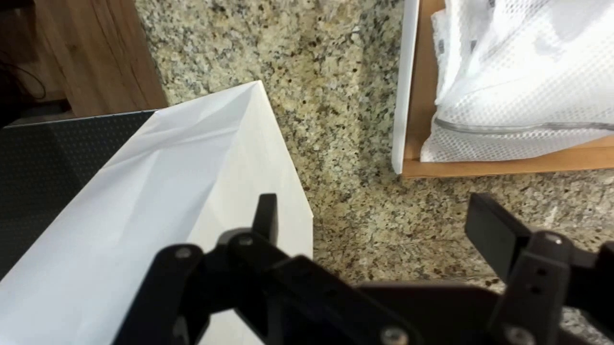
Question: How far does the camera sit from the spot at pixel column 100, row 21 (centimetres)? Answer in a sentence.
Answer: Along the camera's viewing axis, the spot at pixel column 100, row 21 is 112.3 centimetres out.

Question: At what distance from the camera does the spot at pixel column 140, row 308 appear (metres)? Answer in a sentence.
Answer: Seen from the camera, the spot at pixel column 140, row 308 lies at a depth of 0.087 metres.

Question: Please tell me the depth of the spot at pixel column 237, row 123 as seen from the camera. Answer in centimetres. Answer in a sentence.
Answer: The distance between the lens and the spot at pixel column 237, row 123 is 33.3 centimetres.

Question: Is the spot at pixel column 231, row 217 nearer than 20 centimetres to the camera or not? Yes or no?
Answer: No.

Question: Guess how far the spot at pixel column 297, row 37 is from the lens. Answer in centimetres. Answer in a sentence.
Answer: The spot at pixel column 297, row 37 appears at a camera distance of 41.3 centimetres.

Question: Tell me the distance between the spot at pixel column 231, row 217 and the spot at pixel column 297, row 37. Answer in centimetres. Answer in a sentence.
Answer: The estimated distance from the spot at pixel column 297, row 37 to the spot at pixel column 231, row 217 is 24.7 centimetres.

